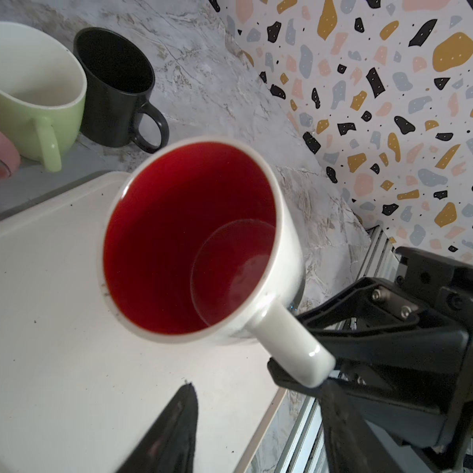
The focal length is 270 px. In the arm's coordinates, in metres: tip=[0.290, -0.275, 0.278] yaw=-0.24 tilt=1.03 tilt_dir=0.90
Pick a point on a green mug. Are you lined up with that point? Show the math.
Green mug: pixel (30, 77)
Spot straight below the gripper: (120, 387)
Offset right in the image ≈ -0.149 m
Offset up in the image ≈ 0.267 m
Image right, in the arm's axes = (cos(yaw), sin(yaw)) = (cos(-0.24), sin(-0.24)) = (0.971, -0.238)
Image up, in the arm's axes = (-sin(yaw), cos(yaw)) = (0.238, 0.971)
Move = offset right × image right + offset up × image up = -0.149 × (0.971, -0.238) + 0.267 × (0.238, 0.971) = (-0.081, 0.295) m
Goal = tip + move = (0.290, -0.275) + (-0.081, 0.295) = (0.209, 0.020) m
Distance to move = √((-0.081)² + 0.295²) = 0.306 m
Lined up (within 0.02 m)? 0.306 ≥ 0.02, so no
